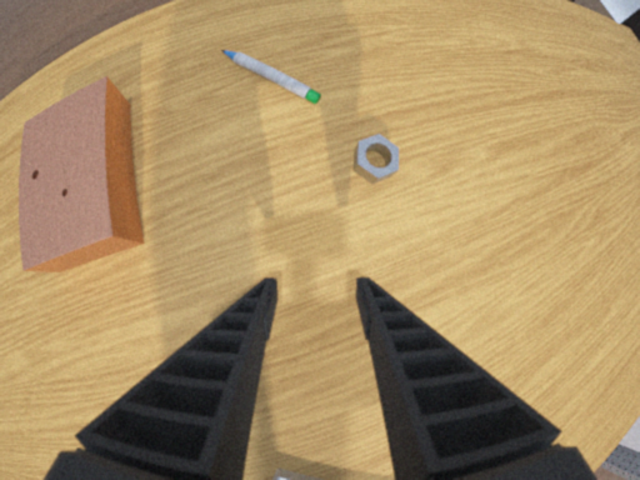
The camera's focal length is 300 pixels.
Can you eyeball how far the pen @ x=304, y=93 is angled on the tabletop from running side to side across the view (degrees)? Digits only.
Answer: 33
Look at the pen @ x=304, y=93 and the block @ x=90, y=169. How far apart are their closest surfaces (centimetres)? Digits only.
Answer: 7.8
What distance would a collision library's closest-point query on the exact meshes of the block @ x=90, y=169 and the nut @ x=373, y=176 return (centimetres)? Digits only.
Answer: 14.0
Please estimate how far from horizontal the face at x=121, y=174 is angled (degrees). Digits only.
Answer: 90
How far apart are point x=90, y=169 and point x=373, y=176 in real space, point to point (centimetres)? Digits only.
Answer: 16.6
